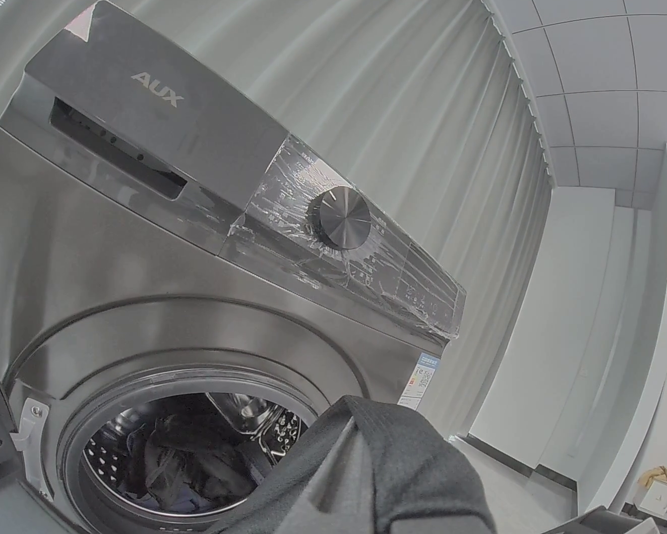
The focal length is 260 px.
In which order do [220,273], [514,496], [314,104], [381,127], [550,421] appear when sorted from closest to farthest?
[220,273] → [314,104] → [381,127] → [514,496] → [550,421]

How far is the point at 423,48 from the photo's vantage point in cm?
90.0

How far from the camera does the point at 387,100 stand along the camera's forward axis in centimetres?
86.0

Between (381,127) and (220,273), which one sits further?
(381,127)

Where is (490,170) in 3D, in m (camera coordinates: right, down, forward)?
(0.917, -0.591, 1.332)

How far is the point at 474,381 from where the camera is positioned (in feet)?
5.777

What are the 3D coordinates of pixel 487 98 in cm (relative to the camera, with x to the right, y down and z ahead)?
(88.0, -102.5, 122.1)

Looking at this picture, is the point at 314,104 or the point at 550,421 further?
the point at 550,421

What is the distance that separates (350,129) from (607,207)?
2.773 metres

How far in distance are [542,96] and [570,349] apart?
215.8cm

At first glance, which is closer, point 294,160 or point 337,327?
point 294,160

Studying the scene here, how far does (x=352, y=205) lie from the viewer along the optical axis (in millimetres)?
239

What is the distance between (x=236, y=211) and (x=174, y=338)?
0.114 m

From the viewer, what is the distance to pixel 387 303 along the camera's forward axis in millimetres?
291

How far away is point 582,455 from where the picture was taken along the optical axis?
121.4 cm

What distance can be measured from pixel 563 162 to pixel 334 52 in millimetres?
2555

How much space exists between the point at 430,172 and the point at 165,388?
3.737 ft

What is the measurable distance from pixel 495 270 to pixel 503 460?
5.474ft

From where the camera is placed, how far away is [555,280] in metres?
1.895

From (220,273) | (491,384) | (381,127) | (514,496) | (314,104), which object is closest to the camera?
(220,273)

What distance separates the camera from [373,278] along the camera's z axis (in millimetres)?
274

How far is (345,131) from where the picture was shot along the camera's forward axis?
31.43 inches

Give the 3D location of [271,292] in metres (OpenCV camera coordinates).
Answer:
(-0.053, 0.022, 0.224)
